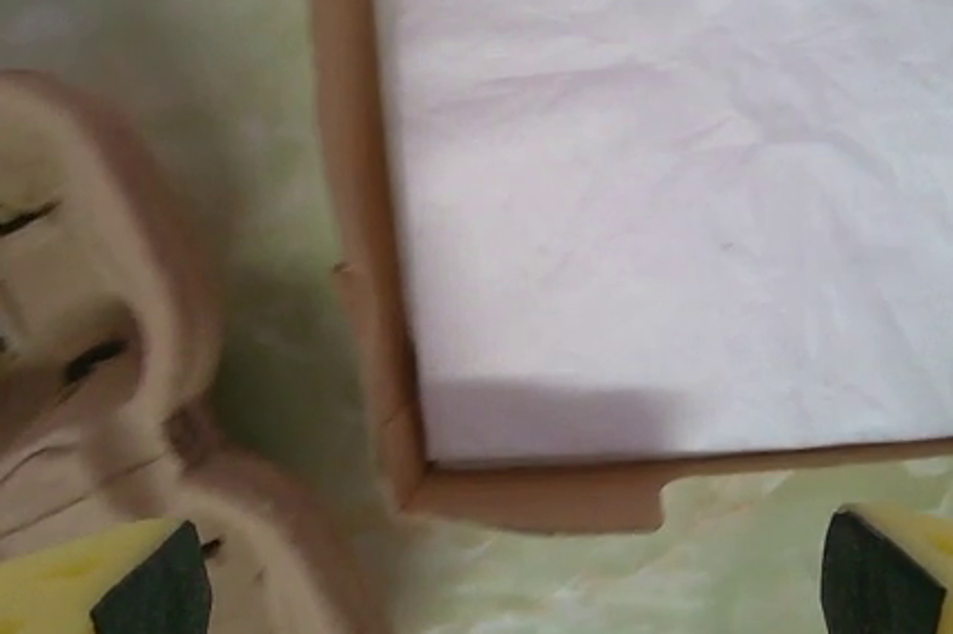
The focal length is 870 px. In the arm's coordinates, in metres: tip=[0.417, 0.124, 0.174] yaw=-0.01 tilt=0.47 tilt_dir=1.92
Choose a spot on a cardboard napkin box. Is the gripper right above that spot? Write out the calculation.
Cardboard napkin box: pixel (364, 234)
Going straight down, the gripper lands at: (600, 353)
Gap right in the picture ≈ -0.057 m
Gap up in the picture ≈ 0.032 m
Picture right, in the arm's axes = (cos(yaw), sin(yaw)) = (cos(-0.01), sin(-0.01)) = (1.000, -0.010)
Picture up, in the arm's axes = (-sin(yaw), cos(yaw)) = (0.010, 1.000)
Move = gap right · picture right + gap up · picture up = -0.057 · (1.000, -0.010) + 0.032 · (0.010, 1.000) = (-0.057, 0.033) m
Goal = tip + move = (0.417, 0.124) + (-0.057, 0.033) = (0.360, 0.157) m
Distance to move = √((-0.057)² + 0.033²) = 0.066 m
Lined up (within 0.02 m)? 0.066 ≥ 0.02, so no
